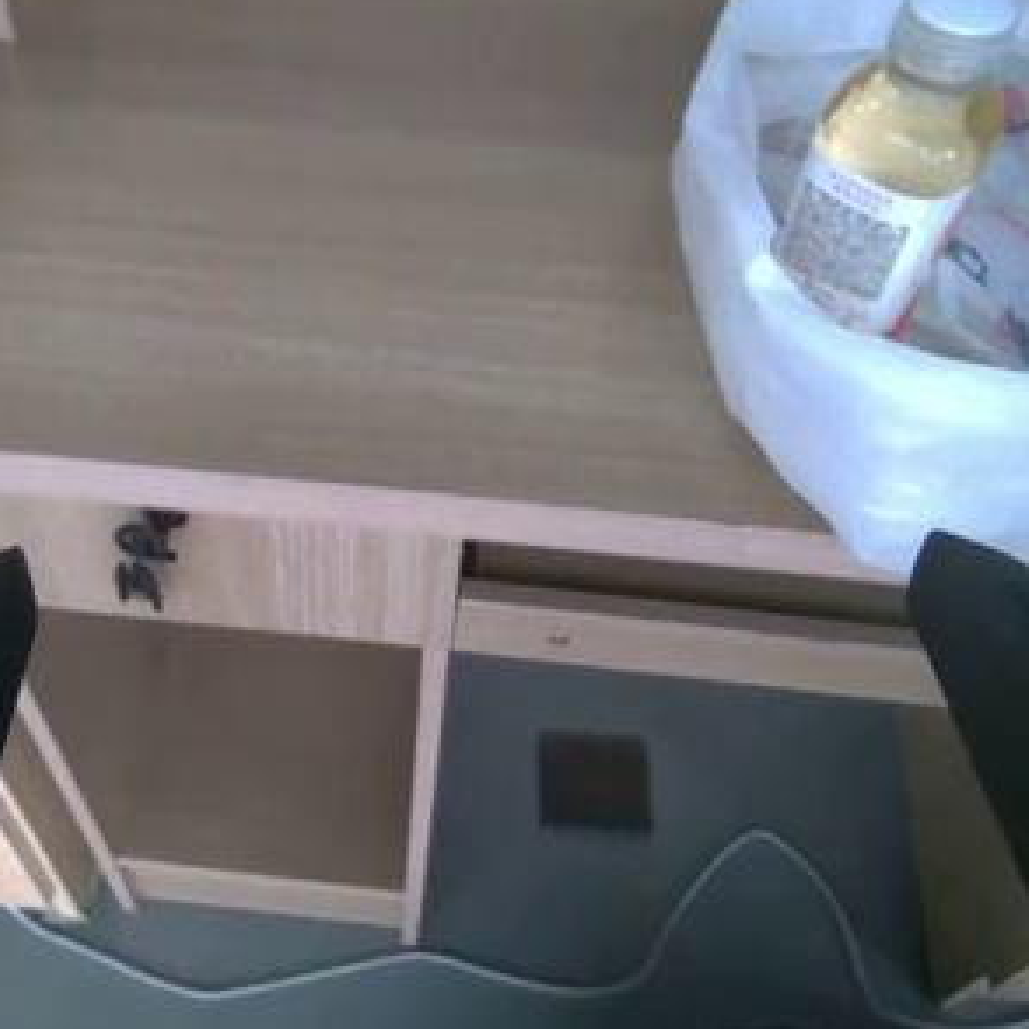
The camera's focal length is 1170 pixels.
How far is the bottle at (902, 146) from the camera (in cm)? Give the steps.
True span ≈ 5.5 cm
Endpoints: (831, 110), (971, 182)
Span in pixels = √((971 − 831)² + (182 − 110)²) = 157 px
Distance = focal length × true span ÷ span in pixels = 1170 × 5.5 ÷ 157 = 41.0 cm
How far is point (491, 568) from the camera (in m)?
0.57
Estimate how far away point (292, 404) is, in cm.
50.5
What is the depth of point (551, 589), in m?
0.57
